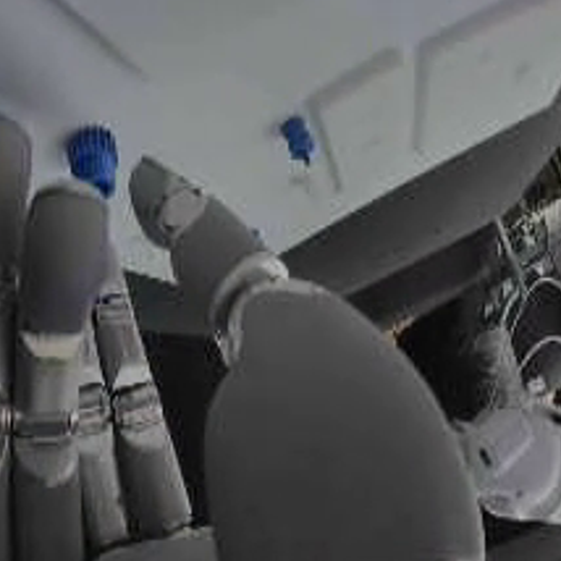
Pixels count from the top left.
How much farther away does the surface at (428, 176) sit than the surface at (43, 17)?
A) 363 mm
B) 255 mm

B

What's the depth of the surface at (308, 6) in this frame?
A) 60 mm
B) 13 mm
C) 126 mm
D) 28 mm

C

Nearer to camera: the surface at (273, 224), or the surface at (69, 40)?
A) the surface at (273, 224)
B) the surface at (69, 40)

B

the depth at the surface at (56, 90)?
A) 106 mm
B) 72 mm
C) 157 mm
D) 48 mm

A

Say how far the surface at (43, 17) is from the surface at (273, 224).
A) 871 mm
B) 107 mm
C) 215 mm
D) 433 mm

C

How far off is the surface at (114, 166) from whoever took this picture?
A) 128 mm
B) 40 mm
C) 71 mm

A

What's the spatial distance between the surface at (114, 166) and the surface at (56, 90)?
A) 17 mm
B) 65 mm
C) 33 mm
D) 128 mm

C

